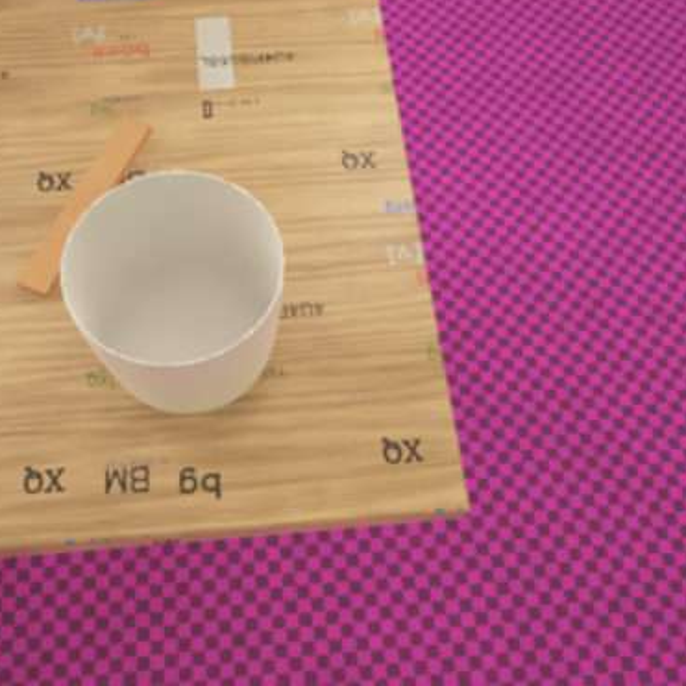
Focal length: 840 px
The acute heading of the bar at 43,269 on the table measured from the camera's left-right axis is 68 degrees.
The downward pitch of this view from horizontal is 65 degrees.
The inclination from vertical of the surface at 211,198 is 2 degrees.
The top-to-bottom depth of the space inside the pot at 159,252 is 108 millimetres.
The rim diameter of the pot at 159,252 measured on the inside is 143 millimetres.
